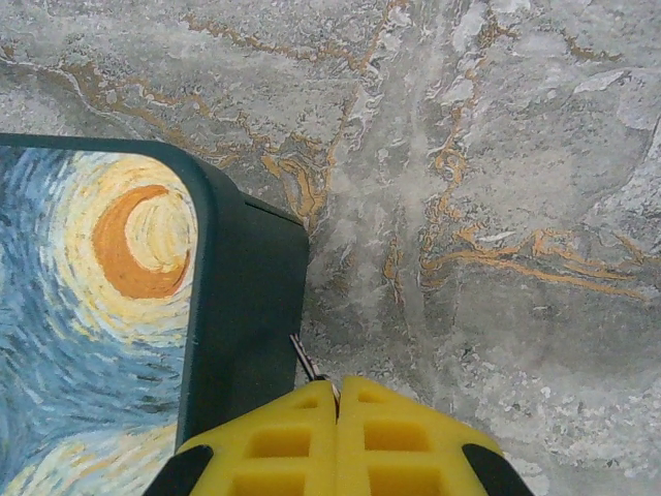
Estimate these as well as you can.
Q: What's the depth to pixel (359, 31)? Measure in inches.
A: Around 5.6 in.
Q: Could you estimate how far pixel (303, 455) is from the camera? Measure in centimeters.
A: Around 7.2 cm.
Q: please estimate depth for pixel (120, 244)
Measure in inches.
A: Around 2.9 in.
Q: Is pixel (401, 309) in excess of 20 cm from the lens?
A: Nope.
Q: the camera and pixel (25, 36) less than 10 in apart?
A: Yep.
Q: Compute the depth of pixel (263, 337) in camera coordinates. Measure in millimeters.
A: Around 103 mm.
